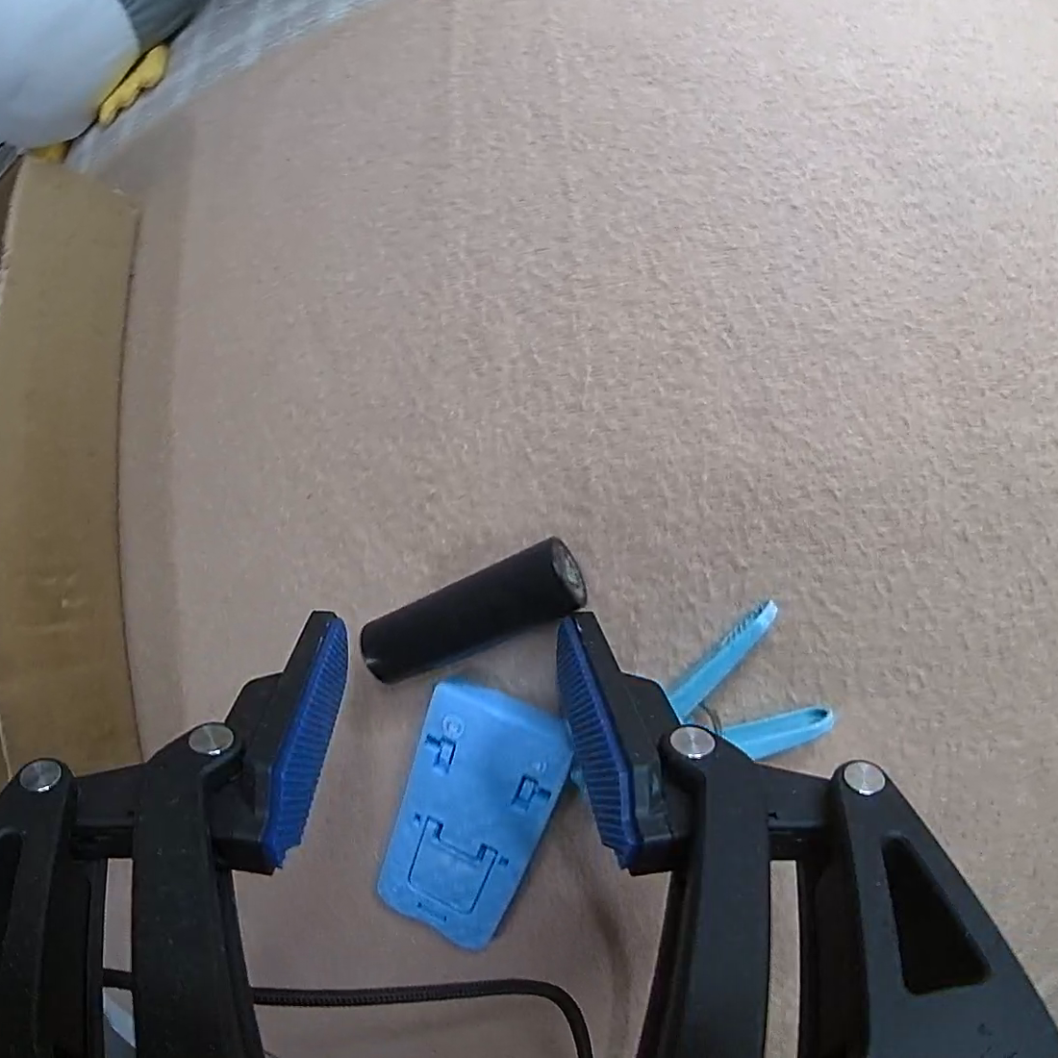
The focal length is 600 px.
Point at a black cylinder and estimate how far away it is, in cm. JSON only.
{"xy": [474, 621], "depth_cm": 12.5}
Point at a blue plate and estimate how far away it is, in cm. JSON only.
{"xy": [472, 818], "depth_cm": 12.8}
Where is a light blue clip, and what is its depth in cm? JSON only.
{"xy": [779, 733], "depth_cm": 9.8}
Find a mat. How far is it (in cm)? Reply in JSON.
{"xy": [641, 241], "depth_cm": 12.8}
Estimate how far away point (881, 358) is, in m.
0.102
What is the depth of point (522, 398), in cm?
13.9
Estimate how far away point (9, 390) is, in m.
0.159
